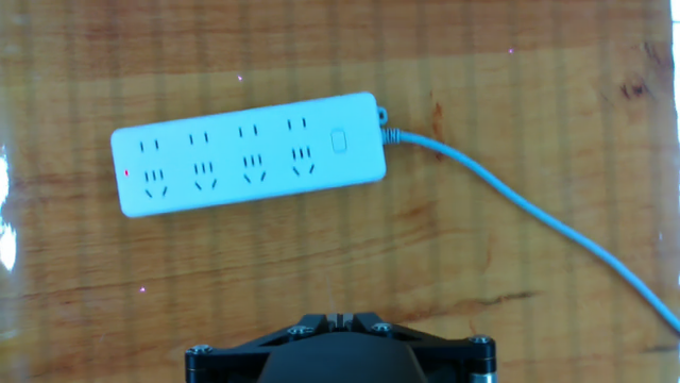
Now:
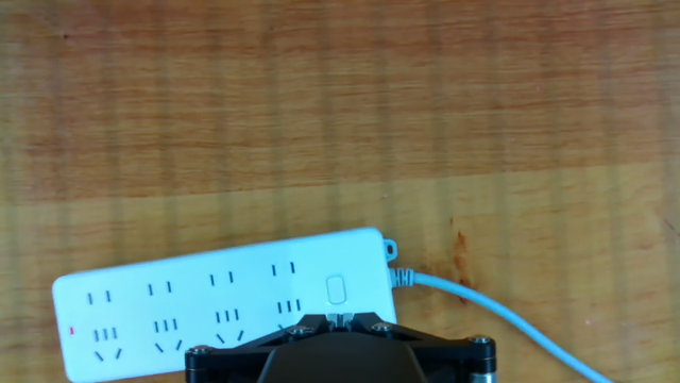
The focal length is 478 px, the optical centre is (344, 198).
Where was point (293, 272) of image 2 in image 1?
[305, 127]
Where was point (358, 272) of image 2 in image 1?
[356, 127]
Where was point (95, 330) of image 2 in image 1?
[145, 172]
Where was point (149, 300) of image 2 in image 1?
[189, 148]
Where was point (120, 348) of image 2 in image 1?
[166, 186]
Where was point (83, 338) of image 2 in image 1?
[135, 179]
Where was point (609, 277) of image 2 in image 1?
[555, 138]
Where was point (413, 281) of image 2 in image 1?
[400, 138]
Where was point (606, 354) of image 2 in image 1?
[552, 199]
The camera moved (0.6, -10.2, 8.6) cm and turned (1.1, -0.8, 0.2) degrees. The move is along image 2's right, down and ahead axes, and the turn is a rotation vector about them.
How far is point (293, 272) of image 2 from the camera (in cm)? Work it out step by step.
In image 1: (305, 127)
Lens distortion: small
With the camera's turn undone = (305, 127) rotated by (-1.1, 0.8, -0.2) degrees = (312, 137)
Disparity in y = 137 - 272 = -135 px
Pixels from centre = 137 - 198 = -61 px
Depth = (focal length * move down - pixels from centre * move ahead) / disparity = (478 * (-10.2) - (-61) * 8.6) / (-135) = (-4875.6 - (-524.6)) / (-135) = -4351 / (-135) = 32.2 cm
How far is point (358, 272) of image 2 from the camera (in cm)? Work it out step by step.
In image 1: (356, 127)
Lens distortion: small
With the camera's turn undone = (356, 127) rotated by (-1.1, 0.8, -0.2) degrees = (362, 136)
Disparity in y = 136 - 272 = -136 px
Pixels from centre = 136 - 198 = -62 px
Depth = (focal length * move down - pixels from centre * move ahead) / disparity = (478 * (-10.2) - (-62) * 8.6) / (-136) = (-4875.6 - (-533.2)) / (-136) = -4342.4 / (-136) = 31.9 cm
